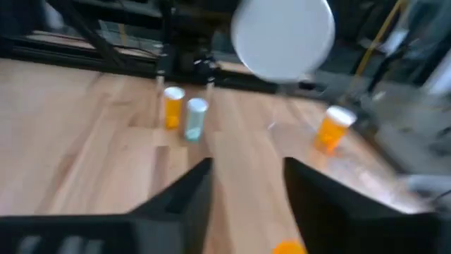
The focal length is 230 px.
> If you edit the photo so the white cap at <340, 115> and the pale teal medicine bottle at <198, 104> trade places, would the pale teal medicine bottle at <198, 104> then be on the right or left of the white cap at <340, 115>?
right
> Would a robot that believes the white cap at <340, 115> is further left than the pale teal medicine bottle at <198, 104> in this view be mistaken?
yes
